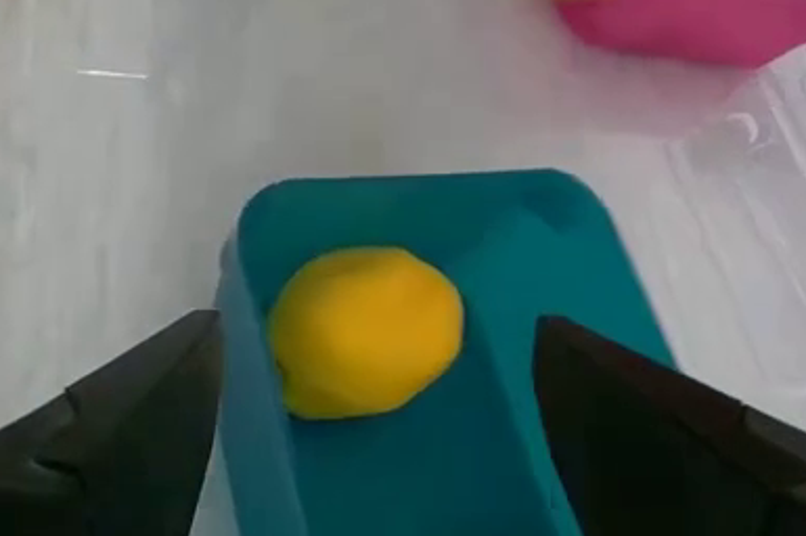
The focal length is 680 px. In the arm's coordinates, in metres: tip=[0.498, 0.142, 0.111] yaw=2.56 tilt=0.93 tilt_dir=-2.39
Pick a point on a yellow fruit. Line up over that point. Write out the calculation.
Yellow fruit: at (365, 327)
Spot straight below the gripper: (299, 413)
Offset right in the picture ≈ 0.022 m
Offset up in the picture ≈ 0.029 m
Picture right, in the arm's axes = (cos(yaw), sin(yaw)) = (cos(2.56), sin(2.56)) = (-0.836, 0.549)
Picture up, in the arm's axes = (-sin(yaw), cos(yaw)) = (-0.549, -0.836)
Move = offset right * picture right + offset up * picture up = 0.022 * (-0.836, 0.549) + 0.029 * (-0.549, -0.836) = (-0.034, -0.012) m
New position = tip + move = (0.498, 0.142) + (-0.034, -0.012) = (0.464, 0.130) m
Distance to move = sqrt((-0.034)^2 + (-0.012)^2) = 0.036 m
Lined up before moving (within 0.02 m)? 0.036 >= 0.02, so no
